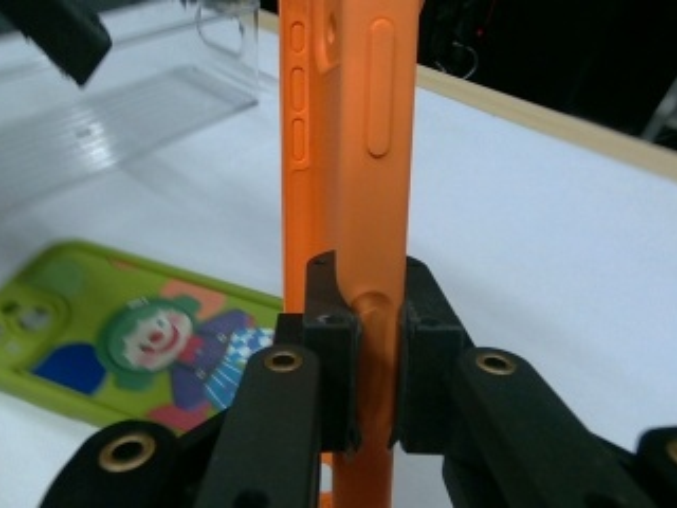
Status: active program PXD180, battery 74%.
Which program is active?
PXD180
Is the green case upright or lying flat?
Lying flat
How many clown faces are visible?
There is one clown face.
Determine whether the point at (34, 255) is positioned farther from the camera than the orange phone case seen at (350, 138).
yes
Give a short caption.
A black gripper holds an orange case above a white table.
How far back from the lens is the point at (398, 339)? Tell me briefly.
The depth is 8.0 cm.
